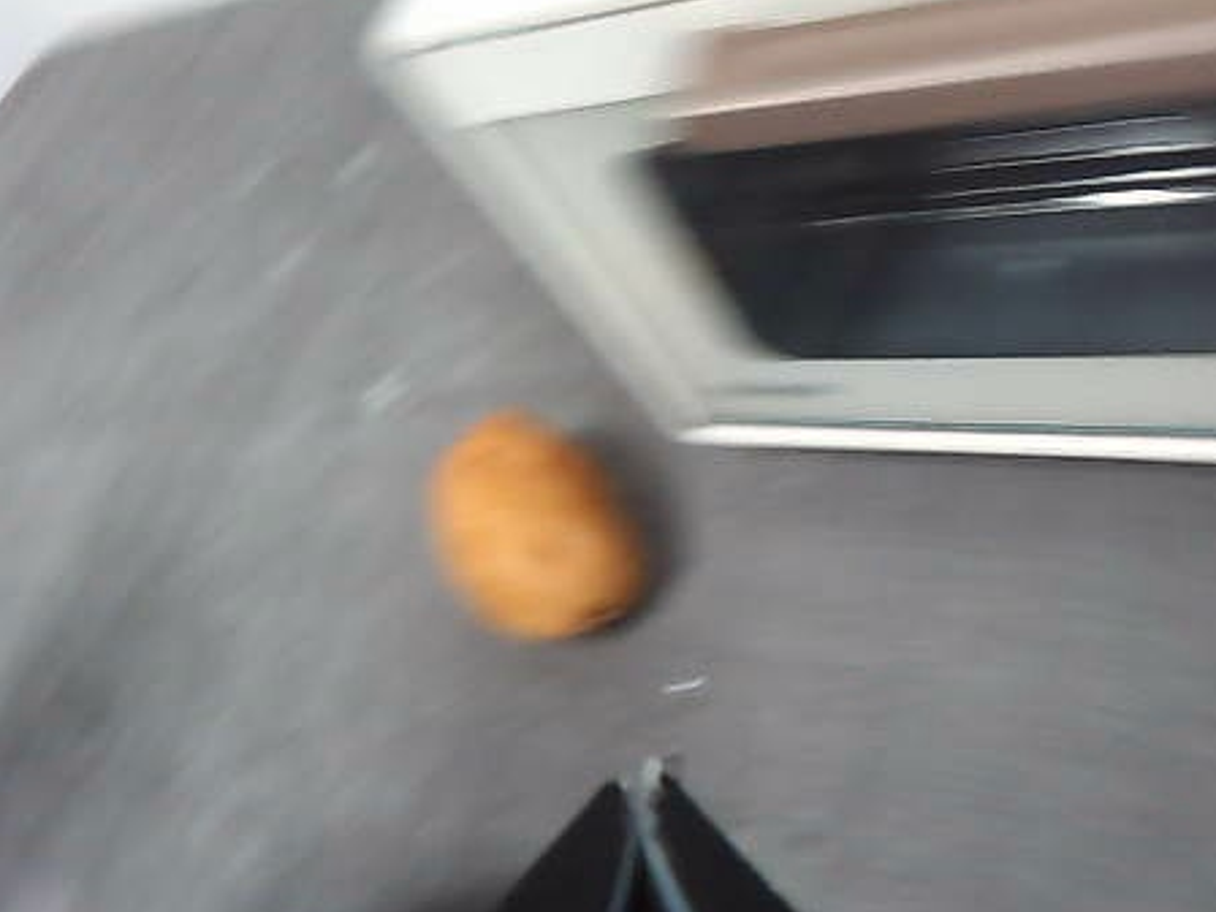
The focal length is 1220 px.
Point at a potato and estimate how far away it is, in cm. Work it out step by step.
Location: (538, 530)
Opposite edges: (453, 444), (612, 622)
Span in the image = sqrt((612 - 453)^2 + (622 - 444)^2) = 239 px
Real span: about 8.4 cm
Distance from the camera = focal length * real span / span in the image = 1220 * 8.4 / 239 = 42.9 cm
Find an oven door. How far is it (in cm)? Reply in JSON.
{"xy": [1062, 223], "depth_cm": 28.7}
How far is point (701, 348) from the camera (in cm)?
37.7
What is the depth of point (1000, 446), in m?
0.371
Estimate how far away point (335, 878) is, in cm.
42.7
